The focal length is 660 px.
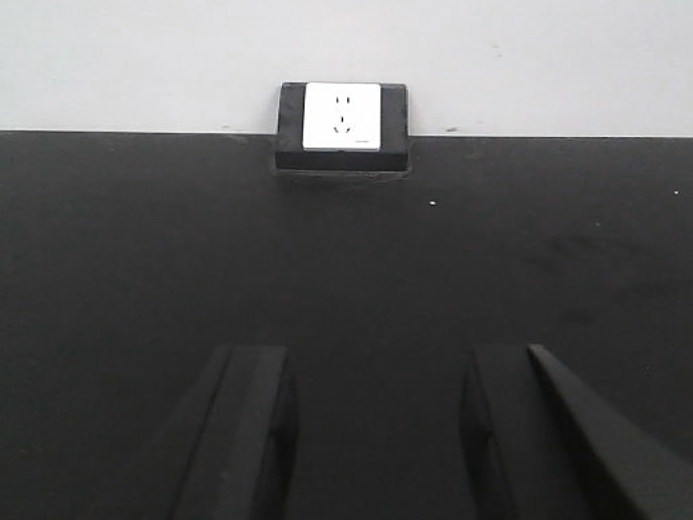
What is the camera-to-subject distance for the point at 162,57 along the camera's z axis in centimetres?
74.5

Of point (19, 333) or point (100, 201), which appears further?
point (100, 201)

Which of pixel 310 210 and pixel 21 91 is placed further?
pixel 21 91

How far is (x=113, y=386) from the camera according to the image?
48.0 centimetres

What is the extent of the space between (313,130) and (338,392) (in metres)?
0.342

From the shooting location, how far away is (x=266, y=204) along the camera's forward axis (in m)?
0.669

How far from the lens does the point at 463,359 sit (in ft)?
1.614

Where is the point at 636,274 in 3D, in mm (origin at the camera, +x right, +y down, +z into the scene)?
(253, 13, 569)

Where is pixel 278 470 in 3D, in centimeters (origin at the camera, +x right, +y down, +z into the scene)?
(-1.0, 3.1, 10.0)

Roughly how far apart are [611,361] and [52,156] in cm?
61.8

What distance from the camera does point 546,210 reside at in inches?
25.61

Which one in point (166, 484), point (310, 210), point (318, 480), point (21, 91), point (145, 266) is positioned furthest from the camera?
point (21, 91)

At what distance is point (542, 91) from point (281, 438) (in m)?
0.720

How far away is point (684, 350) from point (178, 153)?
1.806 feet

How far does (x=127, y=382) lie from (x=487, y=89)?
0.502 metres

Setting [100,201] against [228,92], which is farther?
[228,92]

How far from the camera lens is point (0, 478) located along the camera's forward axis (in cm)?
42.2

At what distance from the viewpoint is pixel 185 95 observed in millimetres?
771

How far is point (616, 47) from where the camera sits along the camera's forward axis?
71.1 cm

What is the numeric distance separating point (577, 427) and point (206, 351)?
1.446 ft

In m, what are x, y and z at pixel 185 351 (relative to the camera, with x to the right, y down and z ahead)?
(-0.120, 0.068, 0.506)

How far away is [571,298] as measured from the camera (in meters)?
0.546

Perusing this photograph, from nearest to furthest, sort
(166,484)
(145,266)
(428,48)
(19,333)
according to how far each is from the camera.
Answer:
(166,484), (19,333), (145,266), (428,48)
